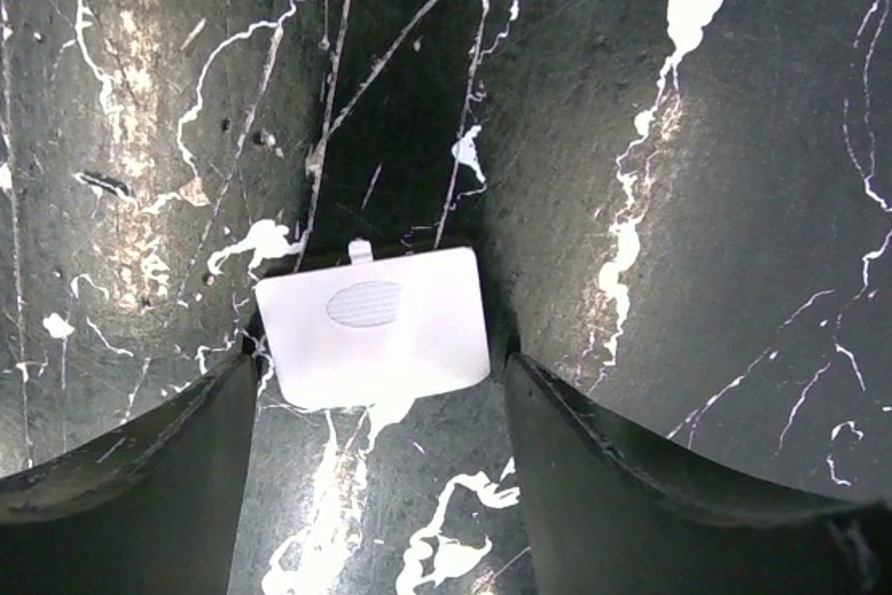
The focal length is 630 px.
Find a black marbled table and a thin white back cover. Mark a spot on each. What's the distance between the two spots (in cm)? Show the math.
Black marbled table: pixel (706, 139), depth ≈ 12.6 cm
Thin white back cover: pixel (375, 319), depth ≈ 14.0 cm
Difference across the image ≈ 7.7 cm
Depth difference = 14.0 − 12.6 = 1.4 cm
Total distance = √(difference across the image² + depth difference²) = √(7.7² + 1.4²) = 7.8 cm
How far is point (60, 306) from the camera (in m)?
0.14
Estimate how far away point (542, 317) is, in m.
0.14
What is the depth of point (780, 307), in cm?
14.4
